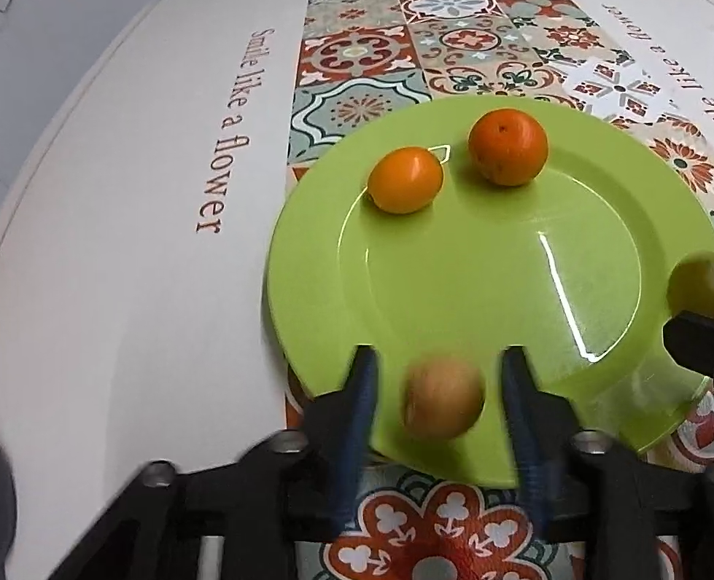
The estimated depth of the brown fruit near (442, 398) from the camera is 10.6cm.
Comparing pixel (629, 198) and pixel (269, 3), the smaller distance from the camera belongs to pixel (629, 198).
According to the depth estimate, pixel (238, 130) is 29.9cm from the camera.
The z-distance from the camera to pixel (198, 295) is 22.4cm.
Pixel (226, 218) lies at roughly 25.1cm from the camera.
